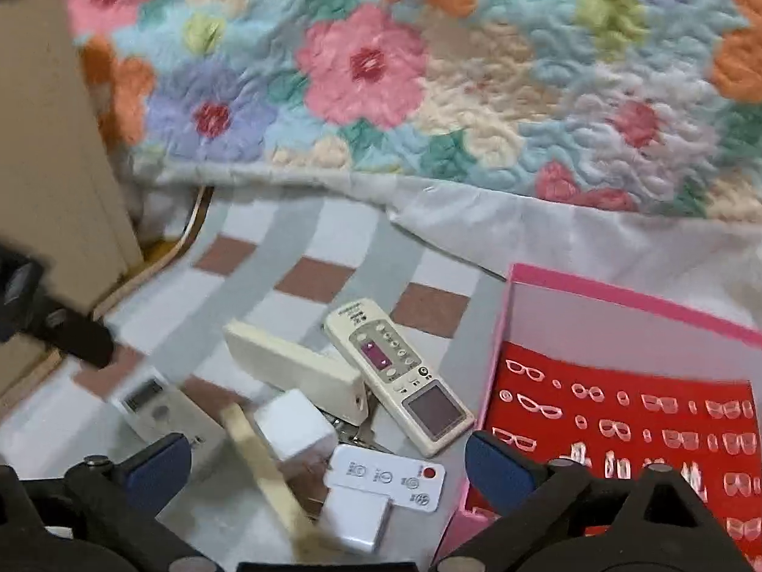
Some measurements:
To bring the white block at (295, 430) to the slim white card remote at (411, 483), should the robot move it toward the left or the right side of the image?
Right
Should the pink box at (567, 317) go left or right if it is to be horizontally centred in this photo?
Left
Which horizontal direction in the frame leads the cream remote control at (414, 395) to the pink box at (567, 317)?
Right
